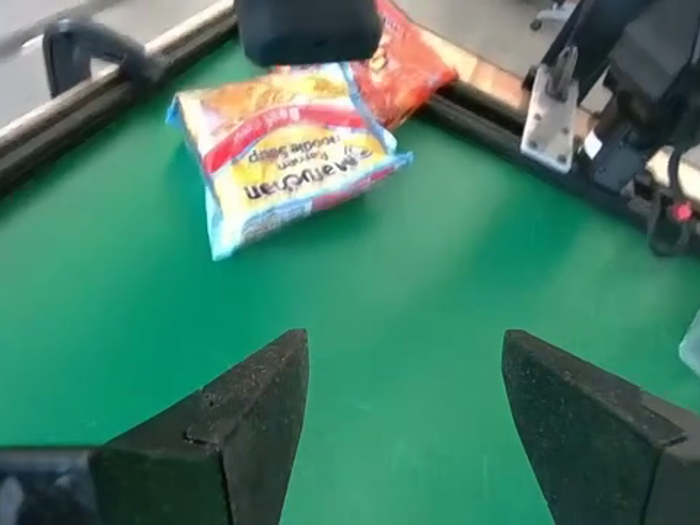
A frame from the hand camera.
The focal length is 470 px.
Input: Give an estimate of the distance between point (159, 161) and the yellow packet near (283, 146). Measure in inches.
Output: Roughly 3.3 in.
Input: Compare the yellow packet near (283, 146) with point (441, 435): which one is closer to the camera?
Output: Point (441, 435).
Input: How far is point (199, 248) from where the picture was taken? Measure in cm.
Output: Roughly 28.3 cm.
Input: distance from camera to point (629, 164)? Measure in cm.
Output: Roughly 40.0 cm.
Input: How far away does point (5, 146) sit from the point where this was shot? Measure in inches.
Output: Roughly 10.8 in.
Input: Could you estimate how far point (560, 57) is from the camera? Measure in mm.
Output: Roughly 525 mm.
